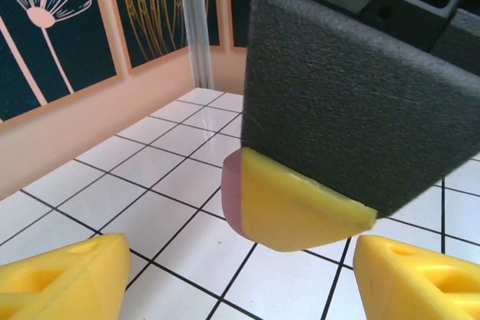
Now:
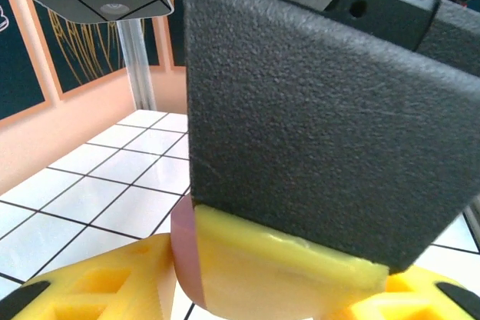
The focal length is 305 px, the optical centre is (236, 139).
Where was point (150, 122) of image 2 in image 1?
[207, 100]
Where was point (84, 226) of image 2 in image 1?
[145, 190]
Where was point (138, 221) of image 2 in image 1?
[192, 192]
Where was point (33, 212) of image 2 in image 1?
[103, 173]
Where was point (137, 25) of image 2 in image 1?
[201, 5]
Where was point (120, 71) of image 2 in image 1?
[182, 50]
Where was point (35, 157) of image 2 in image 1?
[106, 125]
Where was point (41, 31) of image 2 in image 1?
[116, 10]
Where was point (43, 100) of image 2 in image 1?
[115, 74]
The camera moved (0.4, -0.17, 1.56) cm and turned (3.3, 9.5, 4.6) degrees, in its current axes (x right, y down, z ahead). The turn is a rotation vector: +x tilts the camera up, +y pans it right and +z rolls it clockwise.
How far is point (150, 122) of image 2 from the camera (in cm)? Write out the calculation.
Same point in image 1: (207, 100)
Lens distortion: small
Corrected for the turn = (207, 100) rotated by (-3.3, -9.5, -4.6) degrees = (153, 121)
Parallax in x = 153 - 150 = 3 px, too small to triangulate
Depth ≈ 73.9 cm
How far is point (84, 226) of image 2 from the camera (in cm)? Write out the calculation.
Same point in image 1: (145, 190)
Lens distortion: small
Corrected for the turn = (145, 190) rotated by (-3.3, -9.5, -4.6) degrees = (91, 222)
Parallax in x = 91 - 84 = 7 px, too small to triangulate
Depth ≈ 43.1 cm
